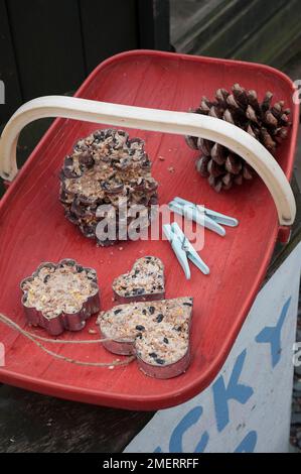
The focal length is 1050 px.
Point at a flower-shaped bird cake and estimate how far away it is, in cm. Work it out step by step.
Location: (60, 295)
Opposite edges: (23, 307), (98, 285)
Span in the image = sqrt((98 - 23)**2 + (307 - 285)**2) = 78 px
Physical span ~ 8.0 cm
Depth = focal length * physical span / span in the image = 1050 * 8.0 / 78 = 107.7 cm
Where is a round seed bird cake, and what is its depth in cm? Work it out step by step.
Location: (108, 185)
Opposite edges: (103, 244), (112, 129)
Span in the image = sqrt((112 - 103)**2 + (244 - 129)**2) = 115 px
Physical span ~ 12.9 cm
Depth = focal length * physical span / span in the image = 1050 * 12.9 / 115 = 117.8 cm
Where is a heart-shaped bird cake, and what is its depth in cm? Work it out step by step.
Location: (151, 334)
Opposite edges: (98, 321), (189, 344)
Span in the image = sqrt((189 - 98)**2 + (344 - 321)**2) = 94 px
Physical span ~ 9.4 cm
Depth = focal length * physical span / span in the image = 1050 * 9.4 / 94 = 105.0 cm
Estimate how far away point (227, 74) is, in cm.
134.8
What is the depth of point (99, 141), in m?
1.196
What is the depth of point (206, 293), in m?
1.128
